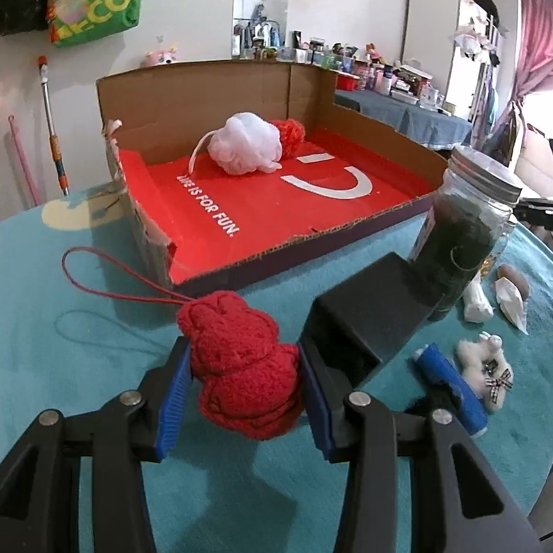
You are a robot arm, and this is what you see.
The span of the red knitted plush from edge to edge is 0.042 metres.
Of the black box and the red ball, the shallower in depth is the black box.
